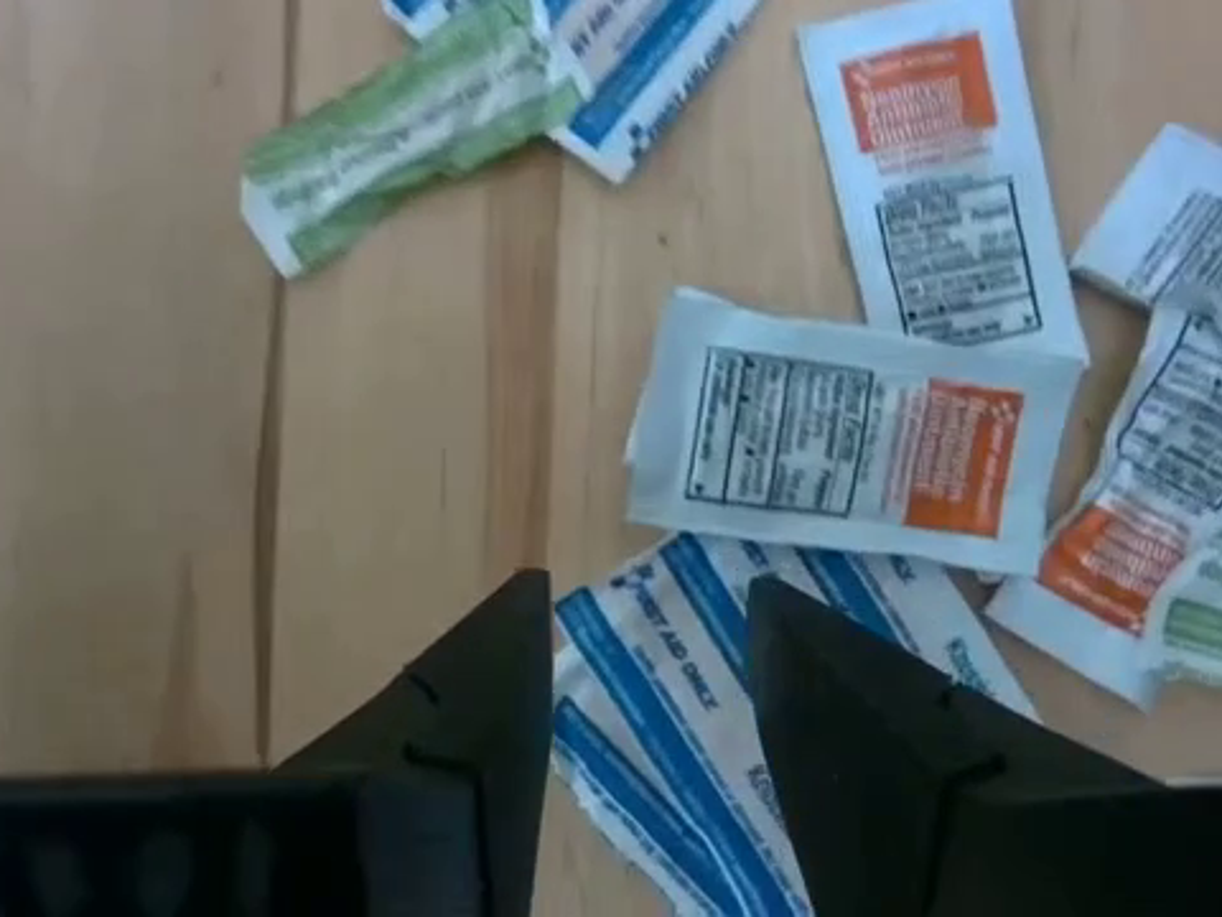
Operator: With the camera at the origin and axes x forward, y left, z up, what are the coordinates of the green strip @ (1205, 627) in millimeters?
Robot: (124, -95, -25)
